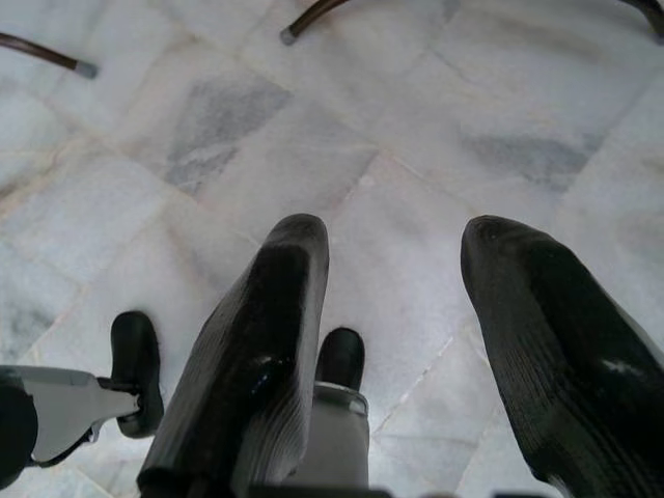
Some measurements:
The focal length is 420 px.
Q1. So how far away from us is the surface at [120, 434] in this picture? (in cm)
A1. 65.6

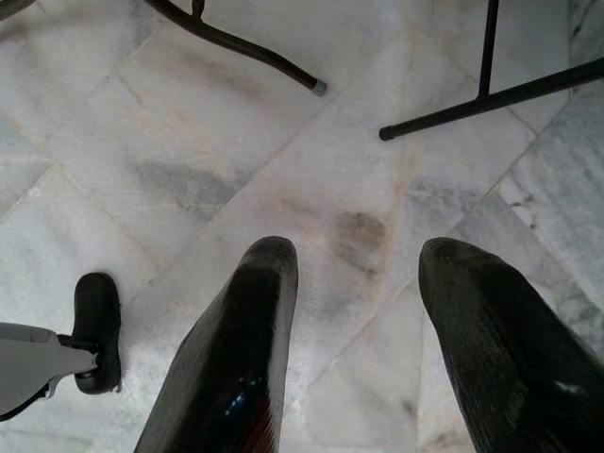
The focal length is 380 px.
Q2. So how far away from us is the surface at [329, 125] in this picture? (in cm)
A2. 68.1

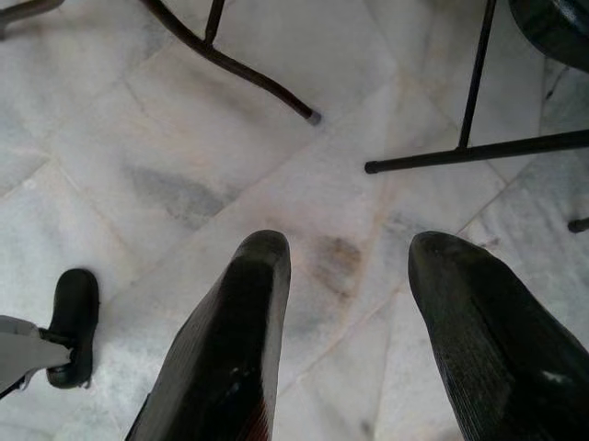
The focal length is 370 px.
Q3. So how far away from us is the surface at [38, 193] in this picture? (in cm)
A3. 66.8

